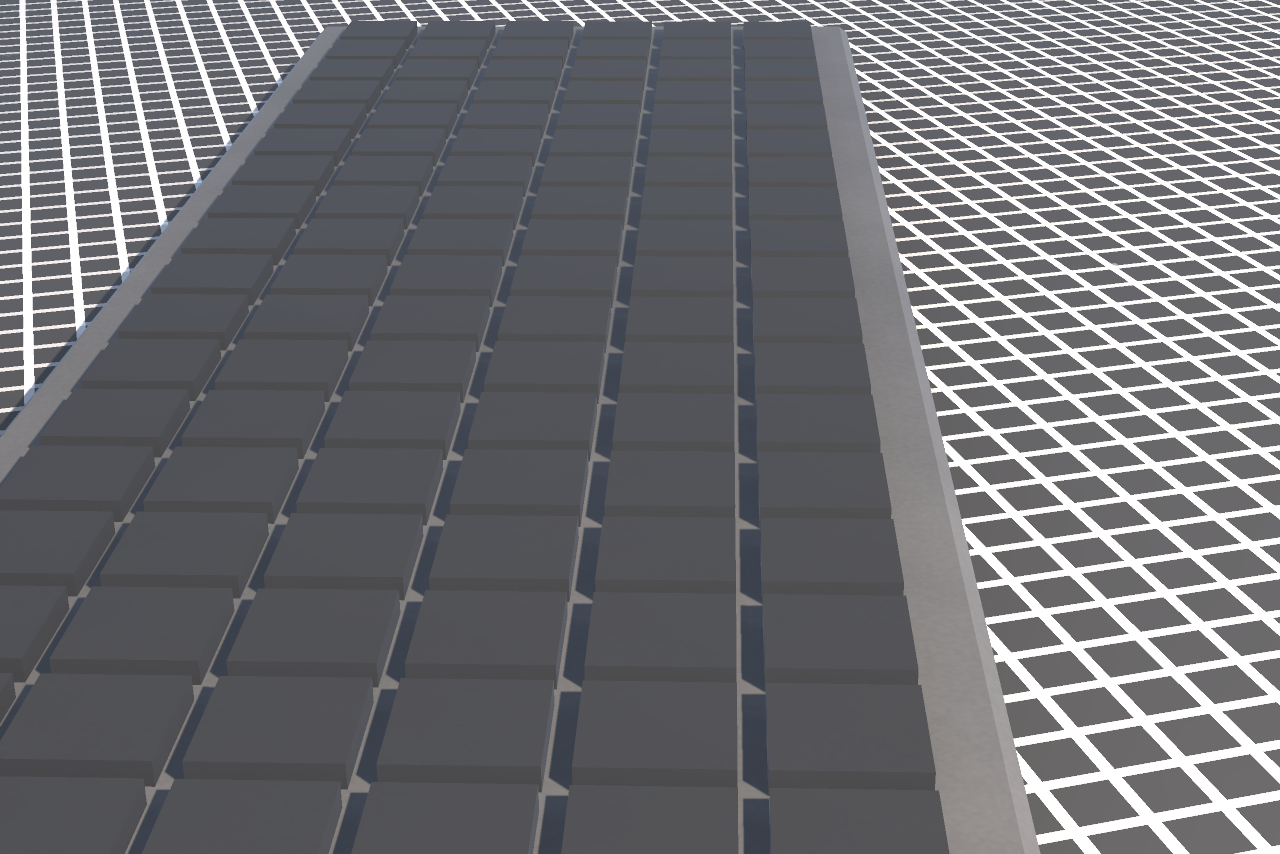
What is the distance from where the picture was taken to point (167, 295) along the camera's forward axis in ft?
1.036

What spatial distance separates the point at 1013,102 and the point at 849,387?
221 millimetres

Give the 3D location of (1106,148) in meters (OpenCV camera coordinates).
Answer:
(0.103, -0.061, 0.445)

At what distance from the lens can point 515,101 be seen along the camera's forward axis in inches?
16.59

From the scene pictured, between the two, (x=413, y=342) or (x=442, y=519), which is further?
(x=413, y=342)

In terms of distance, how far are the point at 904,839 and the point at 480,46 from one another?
31.4 centimetres

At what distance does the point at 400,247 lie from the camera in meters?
0.345

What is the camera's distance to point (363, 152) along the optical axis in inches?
15.27

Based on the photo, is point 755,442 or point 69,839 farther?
point 755,442

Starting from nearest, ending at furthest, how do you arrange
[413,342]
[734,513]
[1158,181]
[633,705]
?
[633,705], [734,513], [413,342], [1158,181]

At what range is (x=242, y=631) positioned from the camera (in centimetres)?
21.9

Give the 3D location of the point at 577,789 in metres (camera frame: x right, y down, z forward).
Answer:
(-0.006, 0.034, 0.191)

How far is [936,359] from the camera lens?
1.095 ft

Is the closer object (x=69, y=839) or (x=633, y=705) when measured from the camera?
(x=69, y=839)

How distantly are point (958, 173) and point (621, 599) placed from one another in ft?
0.745

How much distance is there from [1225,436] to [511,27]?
0.770 ft

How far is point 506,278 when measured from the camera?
33.0 cm

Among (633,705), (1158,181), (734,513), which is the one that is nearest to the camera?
(633,705)

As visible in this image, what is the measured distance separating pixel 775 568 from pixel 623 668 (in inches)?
1.08

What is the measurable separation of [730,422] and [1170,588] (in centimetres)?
6.1

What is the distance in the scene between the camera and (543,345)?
0.295m

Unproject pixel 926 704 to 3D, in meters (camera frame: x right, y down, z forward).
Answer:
(0.030, 0.029, 0.210)

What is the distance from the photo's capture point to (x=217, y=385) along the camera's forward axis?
284 mm
